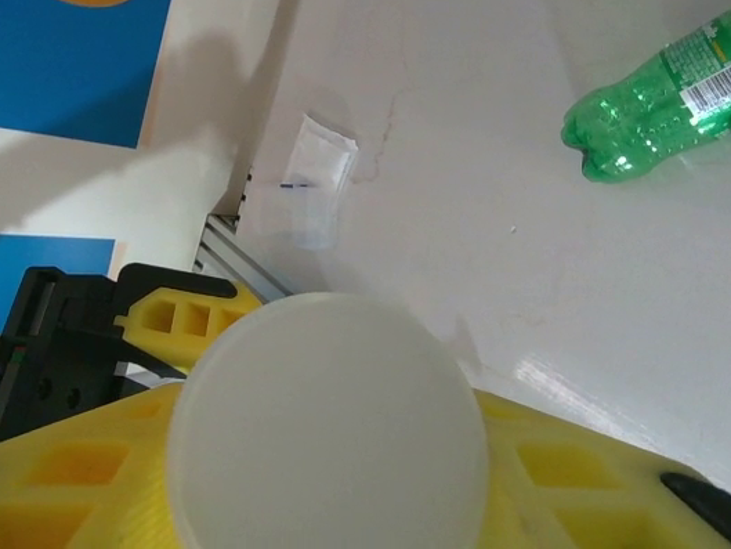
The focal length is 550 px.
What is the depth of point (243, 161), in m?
0.76
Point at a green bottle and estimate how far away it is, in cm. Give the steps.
Position in the image: (669, 93)
Endpoints: (651, 58), (701, 144)
Span in the image = √((701 − 651)² + (144 − 58)²) = 99 px
Actual span ≈ 5.6 cm
Distance = focal length × actual span / span in the image = 550 × 5.6 / 99 = 31.1 cm
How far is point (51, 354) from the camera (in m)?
0.18
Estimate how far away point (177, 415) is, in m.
0.07
